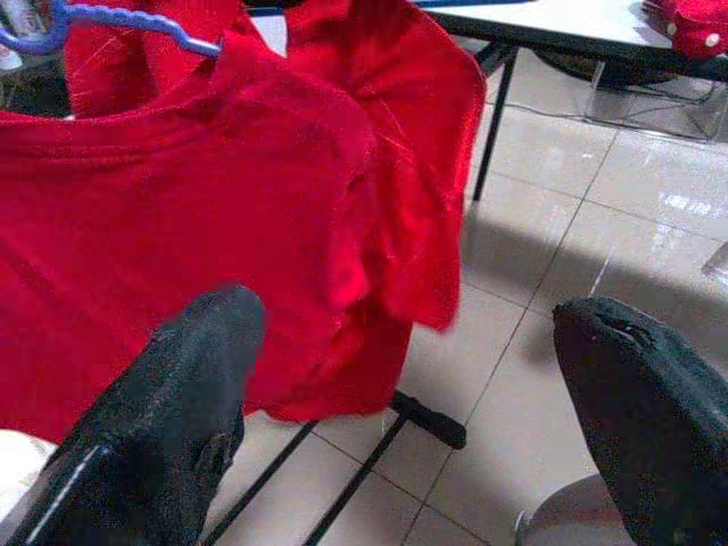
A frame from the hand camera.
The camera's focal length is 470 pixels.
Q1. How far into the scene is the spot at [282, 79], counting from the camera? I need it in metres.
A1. 0.269 m.

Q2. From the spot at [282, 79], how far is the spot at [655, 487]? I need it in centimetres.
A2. 26.5 cm.

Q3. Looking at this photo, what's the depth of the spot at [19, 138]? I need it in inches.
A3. 10.3 in.

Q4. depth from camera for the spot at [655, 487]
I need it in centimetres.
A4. 6.8 cm.

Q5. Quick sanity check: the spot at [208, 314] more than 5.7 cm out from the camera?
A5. Yes.

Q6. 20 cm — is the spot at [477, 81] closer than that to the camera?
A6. No.

